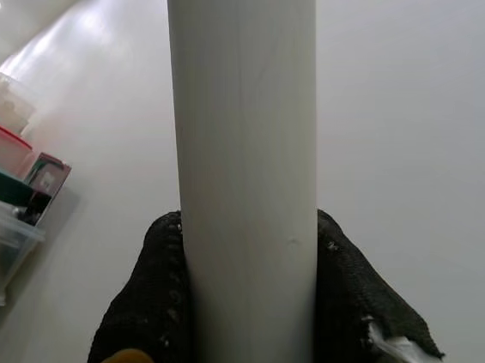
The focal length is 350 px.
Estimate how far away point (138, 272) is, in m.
0.071
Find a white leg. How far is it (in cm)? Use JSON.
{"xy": [245, 172], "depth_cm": 6.1}
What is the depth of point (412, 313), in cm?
6.0
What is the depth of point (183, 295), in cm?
6.8
